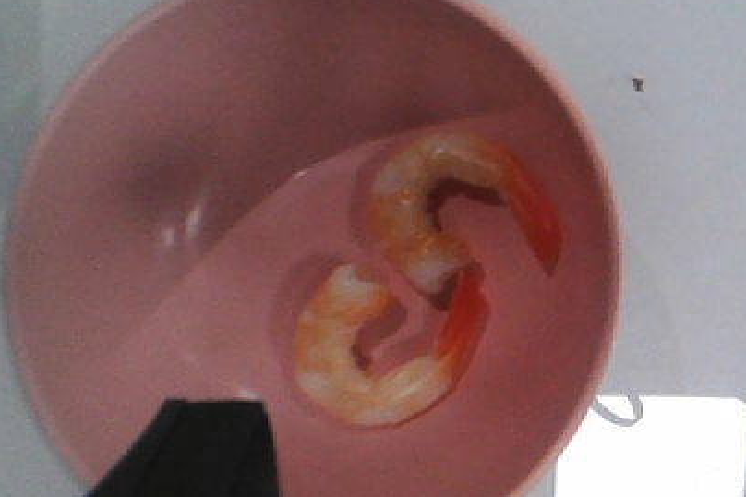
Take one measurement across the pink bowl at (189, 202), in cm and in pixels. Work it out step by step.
Physical size ≈ 13.4 cm
Edge pixels: (46, 123), (590, 401)
Apparent size = √((590 - 46)² + (401 - 123)²) = 611 px
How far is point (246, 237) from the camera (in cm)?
25.1
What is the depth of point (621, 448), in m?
0.262
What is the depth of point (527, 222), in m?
0.241
